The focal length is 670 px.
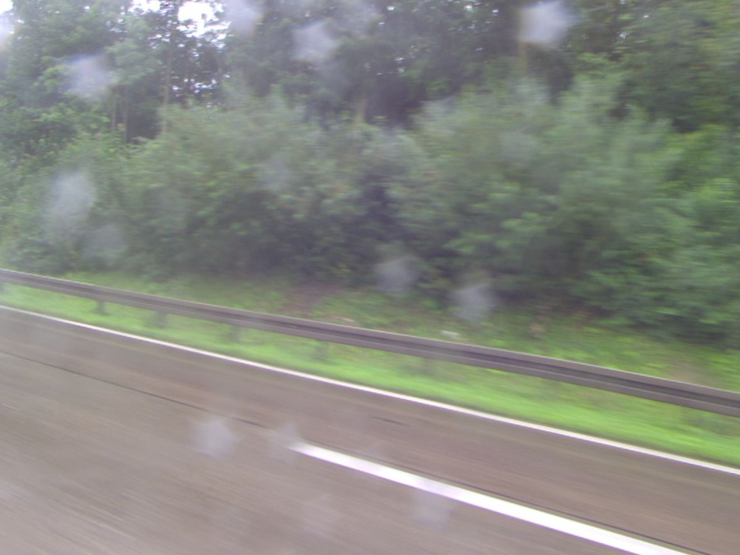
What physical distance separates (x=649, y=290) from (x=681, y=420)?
4851mm

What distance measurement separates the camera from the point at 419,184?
14077mm

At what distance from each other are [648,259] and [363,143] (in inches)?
294

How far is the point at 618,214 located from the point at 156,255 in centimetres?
1363

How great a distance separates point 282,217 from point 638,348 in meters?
8.81

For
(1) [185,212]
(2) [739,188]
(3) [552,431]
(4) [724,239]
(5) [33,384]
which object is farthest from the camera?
(1) [185,212]

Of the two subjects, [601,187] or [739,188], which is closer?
[601,187]

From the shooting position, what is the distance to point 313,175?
1653 cm

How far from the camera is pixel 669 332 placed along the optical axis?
1303 cm

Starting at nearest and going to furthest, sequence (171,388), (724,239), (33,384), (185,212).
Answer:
1. (33,384)
2. (171,388)
3. (724,239)
4. (185,212)

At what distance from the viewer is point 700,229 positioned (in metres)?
13.9

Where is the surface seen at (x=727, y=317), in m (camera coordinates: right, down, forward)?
(6.58, 0.72, 12.25)

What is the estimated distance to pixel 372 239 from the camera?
55.5 ft

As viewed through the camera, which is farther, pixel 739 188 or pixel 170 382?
pixel 739 188

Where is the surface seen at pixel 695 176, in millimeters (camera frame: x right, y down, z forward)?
(7467, -2226, 15285)

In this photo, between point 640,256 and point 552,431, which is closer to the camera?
point 552,431

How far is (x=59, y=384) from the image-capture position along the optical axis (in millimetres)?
7358

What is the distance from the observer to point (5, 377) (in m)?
7.37

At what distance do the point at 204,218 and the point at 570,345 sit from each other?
883 centimetres

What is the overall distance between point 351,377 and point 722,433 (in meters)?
5.88

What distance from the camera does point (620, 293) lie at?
13665mm

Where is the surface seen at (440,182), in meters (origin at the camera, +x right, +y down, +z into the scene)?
(1.47, -1.92, 14.03)

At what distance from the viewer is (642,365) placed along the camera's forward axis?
12.5 metres
